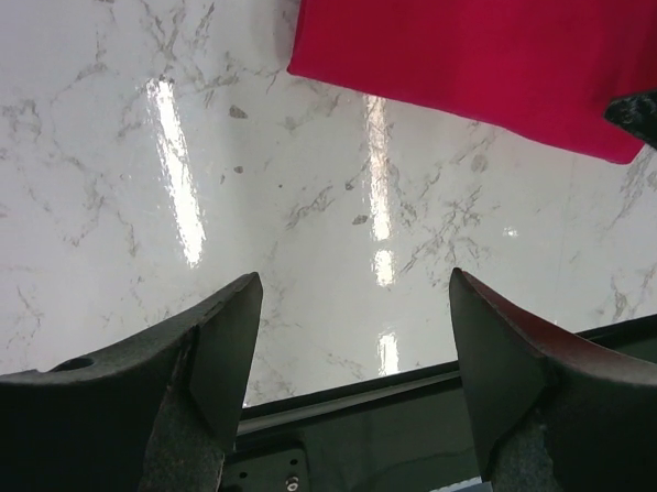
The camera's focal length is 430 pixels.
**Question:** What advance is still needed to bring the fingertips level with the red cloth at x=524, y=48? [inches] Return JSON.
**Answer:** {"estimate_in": 6.2}

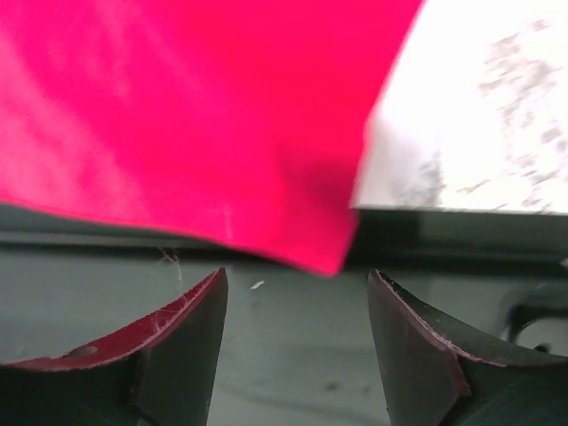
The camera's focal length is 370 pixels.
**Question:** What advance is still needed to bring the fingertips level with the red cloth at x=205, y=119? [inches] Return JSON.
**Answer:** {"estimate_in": 1.4}

